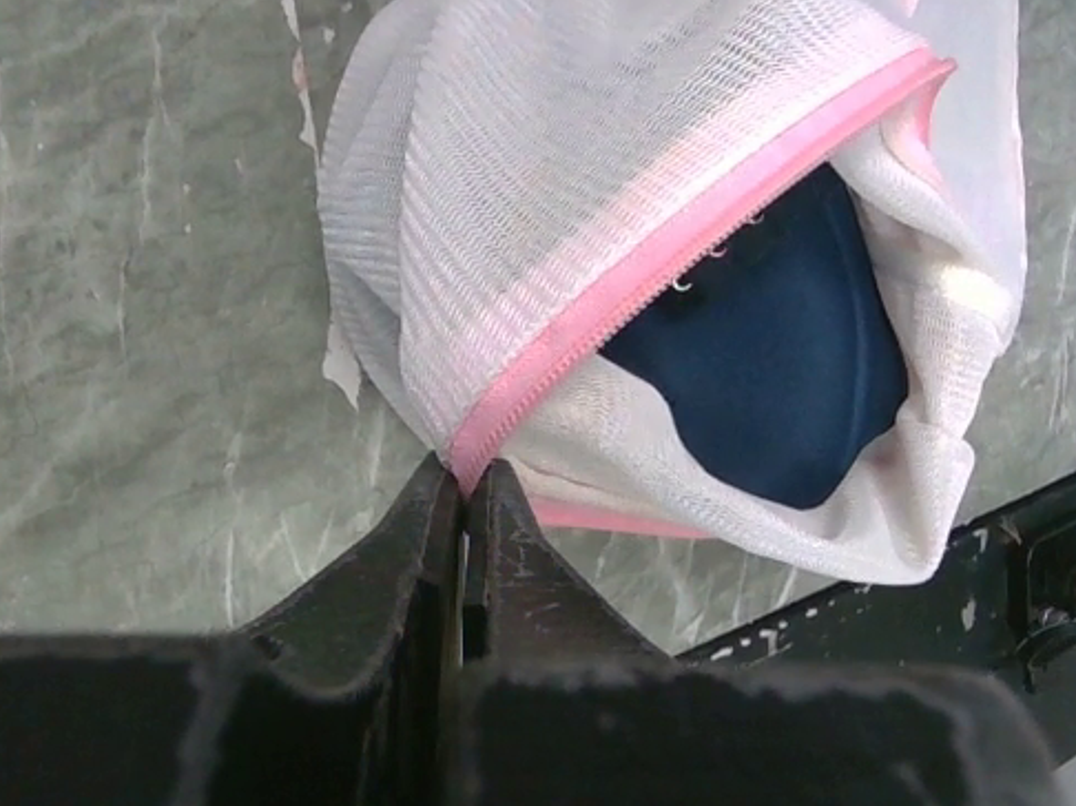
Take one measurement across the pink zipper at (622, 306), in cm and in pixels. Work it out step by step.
True size ≈ 7.9 cm
Endpoints: (451, 456), (922, 47)
Size in pixels = √((922 - 451)² + (456 - 47)²) = 624 px
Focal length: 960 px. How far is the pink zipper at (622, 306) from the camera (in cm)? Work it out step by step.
Depth = focal length × true size / size in pixels = 960 × 7.9 / 624 = 12.2 cm
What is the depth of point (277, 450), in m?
0.233
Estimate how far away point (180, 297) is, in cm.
21.8
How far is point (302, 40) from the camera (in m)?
0.230
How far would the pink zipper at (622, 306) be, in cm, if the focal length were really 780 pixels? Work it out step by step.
Depth = focal length × true size / size in pixels = 780 × 7.9 / 624 = 9.9 cm
